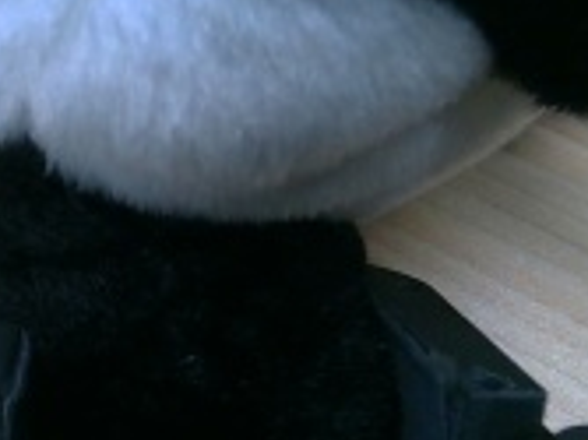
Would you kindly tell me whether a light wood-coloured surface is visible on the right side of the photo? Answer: Yes, it is.
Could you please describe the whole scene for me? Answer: This is a blurry close-up of something soft and furry, with a pale greyish-white part above a black part. It sits over a light wood-like surface, and dark, angular parts, probably the gripper's, show along the bottom edge.
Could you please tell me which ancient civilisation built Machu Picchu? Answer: The Inca
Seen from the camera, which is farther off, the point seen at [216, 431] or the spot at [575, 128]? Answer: spot at [575, 128]
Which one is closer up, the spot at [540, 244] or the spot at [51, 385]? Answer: spot at [51, 385]
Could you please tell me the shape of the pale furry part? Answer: It is rounded and bulging, with a curved lower edge.
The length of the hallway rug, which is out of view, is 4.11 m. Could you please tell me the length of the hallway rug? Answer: 4.11 m
